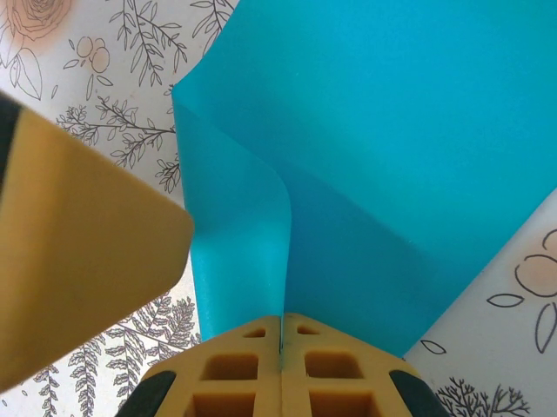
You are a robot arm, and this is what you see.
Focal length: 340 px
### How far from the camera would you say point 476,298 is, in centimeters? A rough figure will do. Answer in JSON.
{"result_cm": 8}

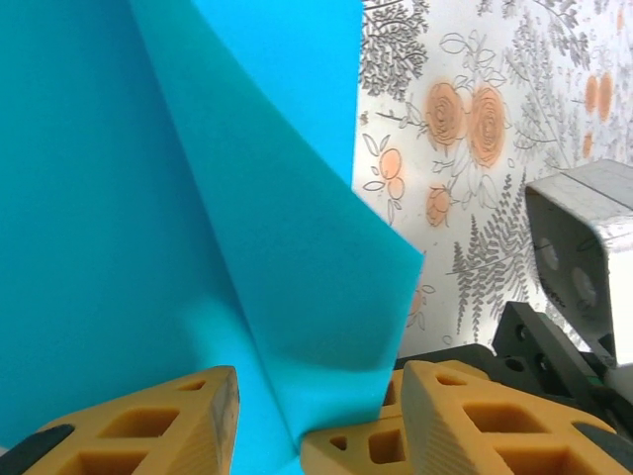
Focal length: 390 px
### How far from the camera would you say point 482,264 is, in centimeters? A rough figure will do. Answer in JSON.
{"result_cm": 21}

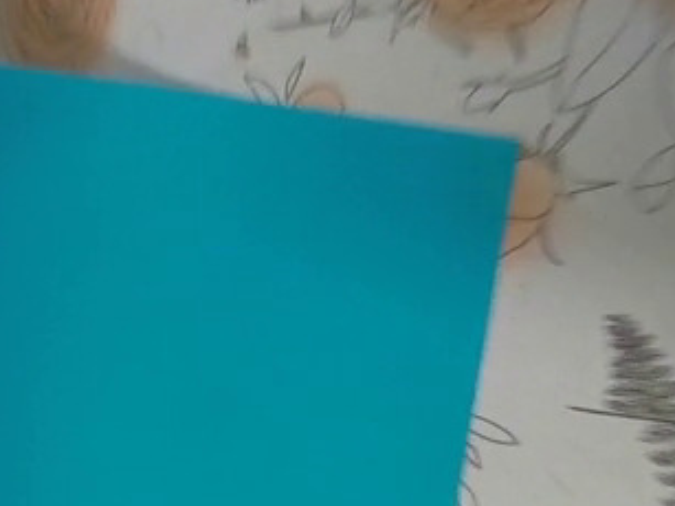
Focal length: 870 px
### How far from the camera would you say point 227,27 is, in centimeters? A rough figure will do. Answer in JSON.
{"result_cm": 17}

